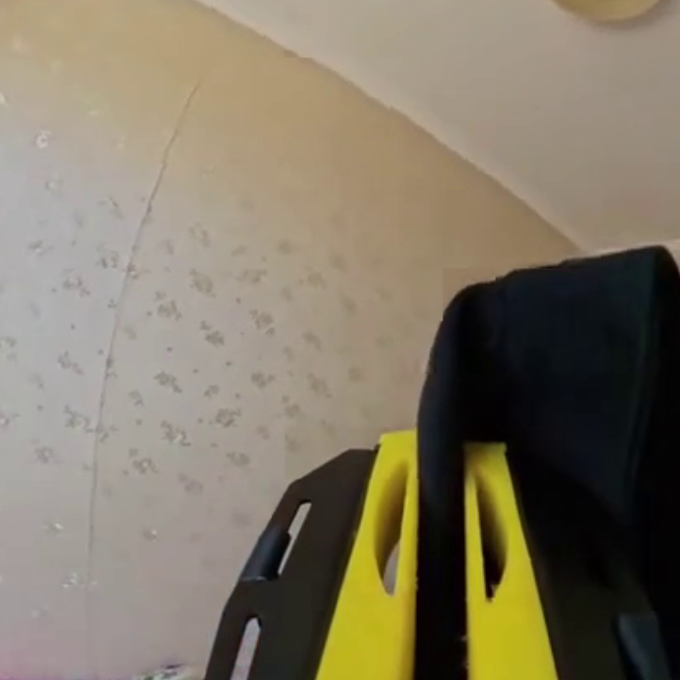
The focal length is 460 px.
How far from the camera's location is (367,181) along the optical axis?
211.7cm

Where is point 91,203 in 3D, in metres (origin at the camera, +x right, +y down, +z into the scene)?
(-0.881, -0.501, 1.539)

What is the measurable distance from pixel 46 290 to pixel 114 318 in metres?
0.258

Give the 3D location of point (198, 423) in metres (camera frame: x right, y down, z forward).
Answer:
(-0.532, 0.291, 1.689)

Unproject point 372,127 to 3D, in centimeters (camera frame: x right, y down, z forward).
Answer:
(11.5, -101.6, 214.2)

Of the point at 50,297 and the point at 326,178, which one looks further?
the point at 326,178

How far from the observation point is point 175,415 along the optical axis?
164.9 cm

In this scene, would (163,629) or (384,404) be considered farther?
(384,404)

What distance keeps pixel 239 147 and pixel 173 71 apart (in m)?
0.421

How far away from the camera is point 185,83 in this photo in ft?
5.610

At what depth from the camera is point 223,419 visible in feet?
5.703

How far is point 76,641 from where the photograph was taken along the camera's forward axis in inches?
52.75

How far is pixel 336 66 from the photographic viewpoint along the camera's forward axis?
204.2 centimetres

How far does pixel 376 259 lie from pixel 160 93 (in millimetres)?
1154

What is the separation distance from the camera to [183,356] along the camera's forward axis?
5.519 ft

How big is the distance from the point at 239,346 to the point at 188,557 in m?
0.814

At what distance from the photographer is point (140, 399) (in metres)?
1.592

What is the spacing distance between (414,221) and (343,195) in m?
0.393

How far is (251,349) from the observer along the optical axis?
181.5cm

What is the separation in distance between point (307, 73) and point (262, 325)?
1.157 meters

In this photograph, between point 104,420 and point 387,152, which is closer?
point 104,420
